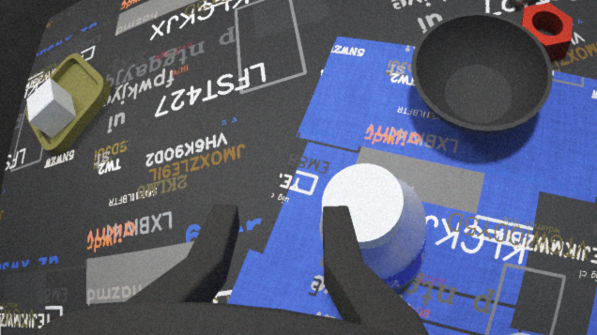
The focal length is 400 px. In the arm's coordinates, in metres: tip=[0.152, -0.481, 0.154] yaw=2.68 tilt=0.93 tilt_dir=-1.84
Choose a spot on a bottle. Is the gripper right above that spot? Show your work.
Bottle: at (382, 220)
Spot straight below the gripper: (350, 275)
Error right in the picture: about 0.029 m
Error up in the picture: about 0.003 m
Picture right, in the arm's axes = (cos(yaw), sin(yaw)) = (cos(2.68), sin(2.68)) = (-0.895, 0.445)
Picture up, in the arm's axes = (-sin(yaw), cos(yaw)) = (-0.445, -0.895)
Move = error right * picture right + error up * picture up = 0.029 * (-0.895, 0.445) + 0.003 * (-0.445, -0.895) = (-0.027, 0.010) m
Target = tip + move = (0.152, -0.481) + (-0.027, 0.010) = (0.125, -0.471) m
Length of the move = sqrt((-0.027)^2 + 0.010^2) = 0.029 m
Lined up (within 0.02 m)? 0.029 >= 0.02, so no
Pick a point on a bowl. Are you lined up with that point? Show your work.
Bowl: at (482, 72)
Spot straight below the gripper: (350, 275)
Error right in the picture: about 0.101 m
Error up in the picture: about 0.126 m
Picture right, in the arm's axes = (cos(yaw), sin(yaw)) = (cos(2.68), sin(2.68)) = (-0.895, 0.445)
Picture up, in the arm's axes = (-sin(yaw), cos(yaw)) = (-0.445, -0.895)
Move = error right * picture right + error up * picture up = 0.101 * (-0.895, 0.445) + 0.126 * (-0.445, -0.895) = (-0.146, -0.068) m
Target = tip + move = (0.152, -0.481) + (-0.146, -0.068) = (0.006, -0.549) m
Length of the move = sqrt((-0.146)^2 + (-0.068)^2) = 0.161 m
Lined up (within 0.02 m)? 0.161 >= 0.02, so no
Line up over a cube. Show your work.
Cube: at (51, 108)
Spot straight below the gripper: (350, 275)
Error right in the picture: about -0.277 m
Error up in the picture: about 0.144 m
Picture right, in the arm's axes = (cos(yaw), sin(yaw)) = (cos(2.68), sin(2.68)) = (-0.895, 0.445)
Picture up, in the arm's axes = (-sin(yaw), cos(yaw)) = (-0.445, -0.895)
Move = error right * picture right + error up * picture up = -0.277 * (-0.895, 0.445) + 0.144 * (-0.445, -0.895) = (0.184, -0.252) m
Target = tip + move = (0.152, -0.481) + (0.184, -0.252) = (0.336, -0.733) m
Length of the move = sqrt(0.184^2 + (-0.252)^2) = 0.312 m
Lined up before the move (within 0.02 m)? 0.312 >= 0.02, so no
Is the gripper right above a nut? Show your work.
Nut: at (552, 24)
Spot straight below the gripper: (350, 275)
Error right in the picture: about 0.169 m
Error up in the picture: about 0.160 m
Picture right, in the arm's axes = (cos(yaw), sin(yaw)) = (cos(2.68), sin(2.68)) = (-0.895, 0.445)
Picture up, in the arm's axes = (-sin(yaw), cos(yaw)) = (-0.445, -0.895)
Move = error right * picture right + error up * picture up = 0.169 * (-0.895, 0.445) + 0.160 * (-0.445, -0.895) = (-0.222, -0.068) m
Target = tip + move = (0.152, -0.481) + (-0.222, -0.068) = (-0.070, -0.549) m
Length of the move = sqrt((-0.222)^2 + (-0.068)^2) = 0.232 m
Lined up (within 0.02 m)? 0.232 >= 0.02, so no
